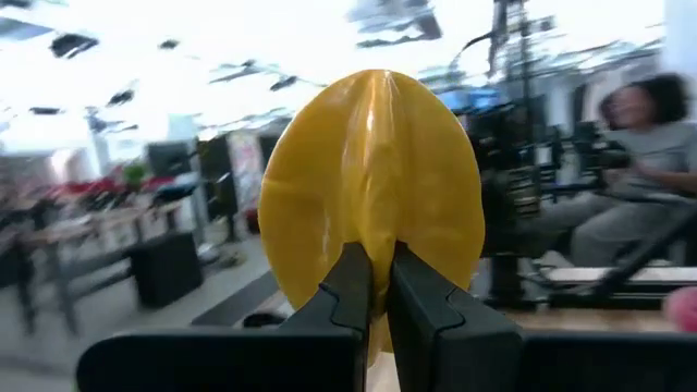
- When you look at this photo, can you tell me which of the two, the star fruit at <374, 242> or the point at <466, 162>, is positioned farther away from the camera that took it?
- The point at <466, 162>.
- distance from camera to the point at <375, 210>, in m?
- Approximately 0.101 m.
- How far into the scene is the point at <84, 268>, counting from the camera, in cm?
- Approximately 306.8 cm.
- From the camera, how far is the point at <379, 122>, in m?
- Approximately 0.108 m.
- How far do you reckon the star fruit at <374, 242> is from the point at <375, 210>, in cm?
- Approximately 0.9 cm.
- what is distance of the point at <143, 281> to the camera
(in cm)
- Approximately 300.0 cm.
